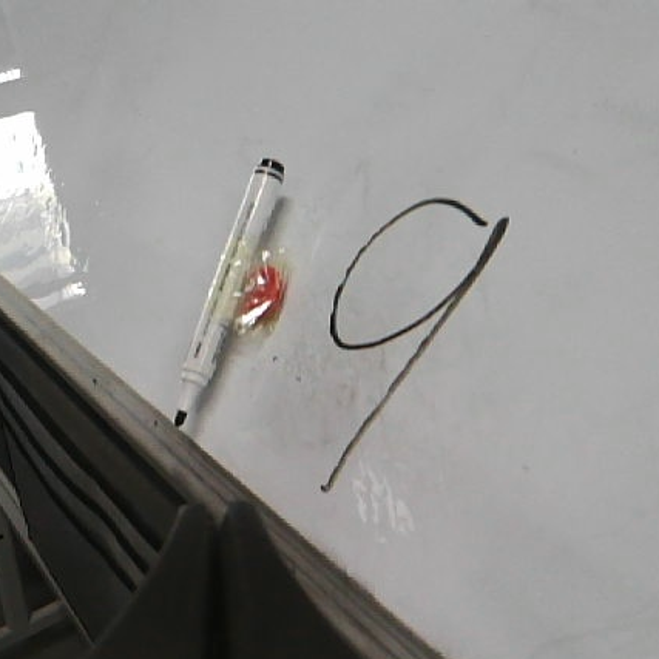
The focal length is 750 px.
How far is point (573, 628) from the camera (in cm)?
22.8
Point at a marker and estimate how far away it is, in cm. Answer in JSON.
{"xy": [260, 201], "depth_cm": 35.9}
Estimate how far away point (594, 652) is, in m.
0.222
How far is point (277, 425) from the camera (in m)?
0.332
